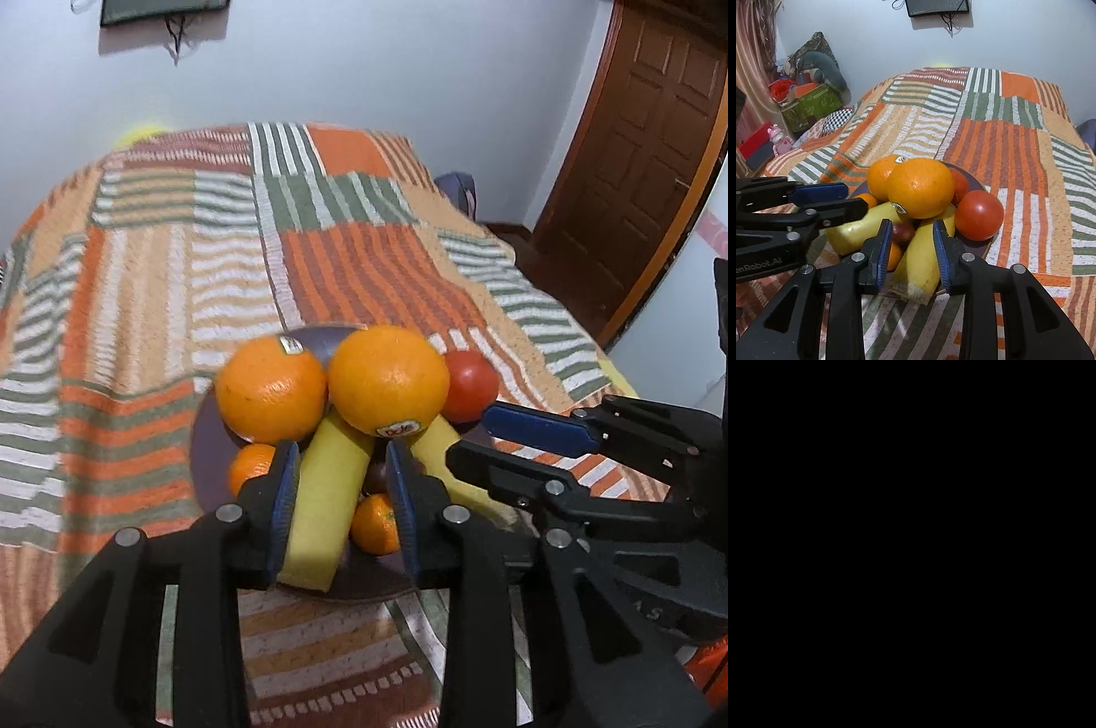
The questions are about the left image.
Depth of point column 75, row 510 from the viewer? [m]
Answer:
roughly 0.134 m
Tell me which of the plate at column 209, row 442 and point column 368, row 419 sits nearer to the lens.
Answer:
point column 368, row 419
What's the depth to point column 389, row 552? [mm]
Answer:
roughly 166 mm
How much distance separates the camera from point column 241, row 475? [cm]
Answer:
roughly 16.0 cm
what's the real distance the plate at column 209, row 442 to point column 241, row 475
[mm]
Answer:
roughly 43 mm
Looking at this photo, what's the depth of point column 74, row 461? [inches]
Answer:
roughly 5.7 in
